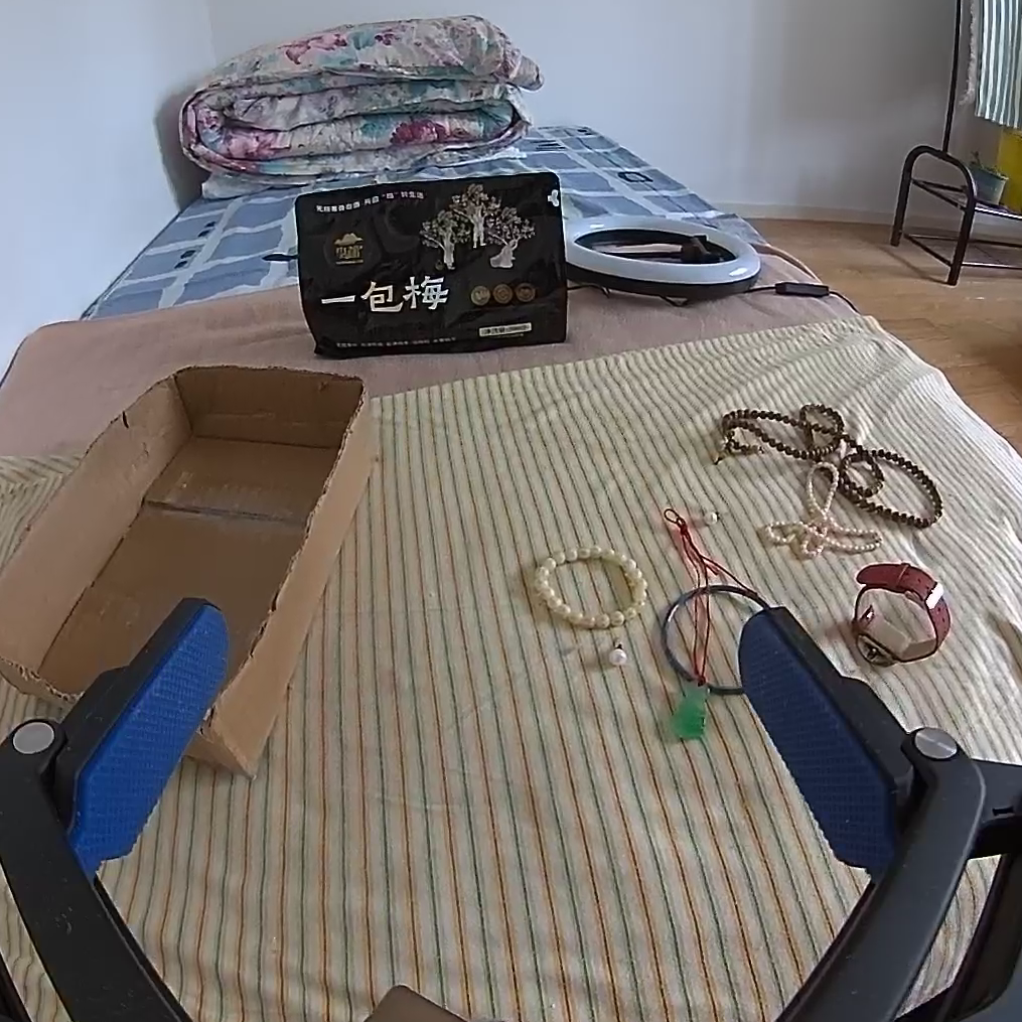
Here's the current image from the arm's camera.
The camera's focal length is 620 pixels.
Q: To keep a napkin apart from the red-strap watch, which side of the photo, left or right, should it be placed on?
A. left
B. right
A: A
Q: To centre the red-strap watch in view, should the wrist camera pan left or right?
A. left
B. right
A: B
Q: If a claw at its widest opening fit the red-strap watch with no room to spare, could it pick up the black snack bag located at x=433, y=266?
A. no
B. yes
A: A
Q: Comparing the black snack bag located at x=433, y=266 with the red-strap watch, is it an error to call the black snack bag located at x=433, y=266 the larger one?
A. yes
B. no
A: B
